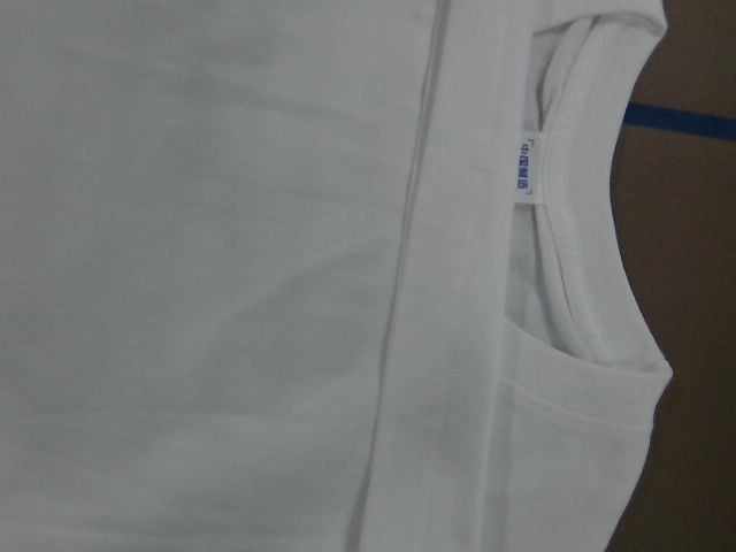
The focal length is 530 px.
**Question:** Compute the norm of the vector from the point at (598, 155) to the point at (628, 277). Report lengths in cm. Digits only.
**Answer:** 5.2

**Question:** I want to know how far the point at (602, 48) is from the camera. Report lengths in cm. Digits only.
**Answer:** 22.5

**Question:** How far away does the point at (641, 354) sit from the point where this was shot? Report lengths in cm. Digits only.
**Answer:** 21.2

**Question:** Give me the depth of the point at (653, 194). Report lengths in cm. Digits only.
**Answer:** 22.2

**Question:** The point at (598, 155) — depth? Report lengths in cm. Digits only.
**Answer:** 21.9

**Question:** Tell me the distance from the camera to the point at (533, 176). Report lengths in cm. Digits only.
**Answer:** 21.6

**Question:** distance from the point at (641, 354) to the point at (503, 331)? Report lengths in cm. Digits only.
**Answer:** 5.8

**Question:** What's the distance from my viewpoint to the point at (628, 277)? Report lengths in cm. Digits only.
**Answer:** 21.8

